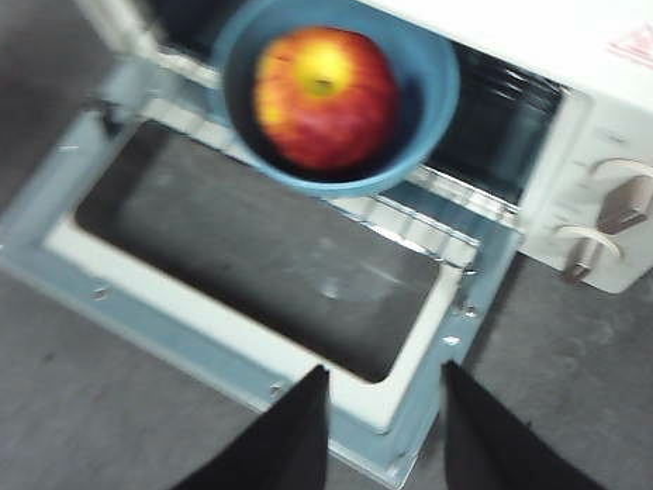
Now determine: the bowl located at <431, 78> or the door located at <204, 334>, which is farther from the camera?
The door is more distant.
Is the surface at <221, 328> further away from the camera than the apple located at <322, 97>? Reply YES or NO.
YES
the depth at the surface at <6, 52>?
That's 50.5 centimetres.
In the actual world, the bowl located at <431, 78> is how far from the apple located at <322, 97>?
I'd say 5.6 centimetres.
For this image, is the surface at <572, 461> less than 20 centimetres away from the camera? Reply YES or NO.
NO
